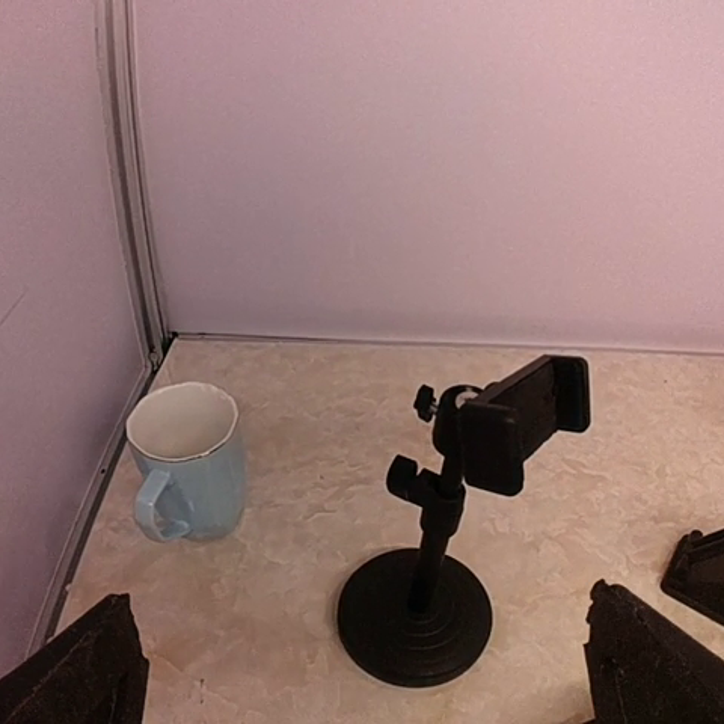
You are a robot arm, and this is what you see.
(1) Along the line the hand is pointing, how far ahead of the fingertips does the clamp stand at 414,614 lie?
Solution: roughly 16.7 centimetres
(2) What's the horizontal offset of the blue mug from the tool tip in this view?
Solution: left 13.5 centimetres
(3) Along the direction of approach, how far does the blue mug lie ahead of the tips?
Solution: roughly 27.2 centimetres
